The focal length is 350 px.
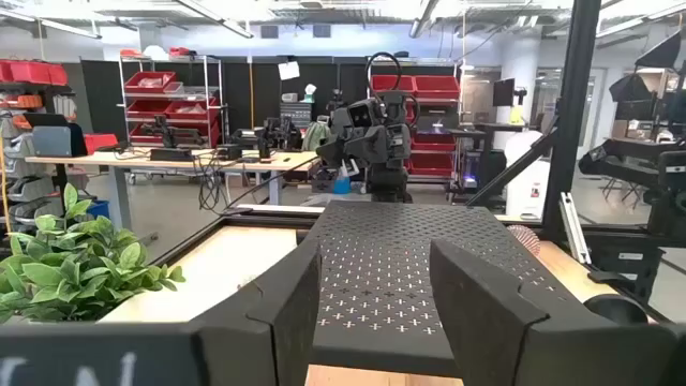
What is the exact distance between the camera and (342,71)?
4699 mm

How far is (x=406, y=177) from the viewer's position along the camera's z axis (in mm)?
737

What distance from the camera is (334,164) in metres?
0.621

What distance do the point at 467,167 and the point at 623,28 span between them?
2777 millimetres

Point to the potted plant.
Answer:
[70,257]

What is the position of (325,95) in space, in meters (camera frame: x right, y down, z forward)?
(-0.285, -1.392, 4.799)

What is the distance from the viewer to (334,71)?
15.524ft

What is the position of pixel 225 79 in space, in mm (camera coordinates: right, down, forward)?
(-1678, -1629, 4824)

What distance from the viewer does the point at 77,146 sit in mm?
2207

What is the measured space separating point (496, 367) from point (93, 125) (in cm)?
572.1

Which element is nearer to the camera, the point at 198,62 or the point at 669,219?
the point at 669,219

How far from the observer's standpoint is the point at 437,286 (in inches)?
3.87

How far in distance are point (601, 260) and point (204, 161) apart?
2022mm

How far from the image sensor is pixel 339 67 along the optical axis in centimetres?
467.3

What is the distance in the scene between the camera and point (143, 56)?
460.5 centimetres

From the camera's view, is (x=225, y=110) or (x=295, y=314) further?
(x=225, y=110)

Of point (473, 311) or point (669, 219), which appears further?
point (669, 219)

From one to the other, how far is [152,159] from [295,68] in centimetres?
305.5
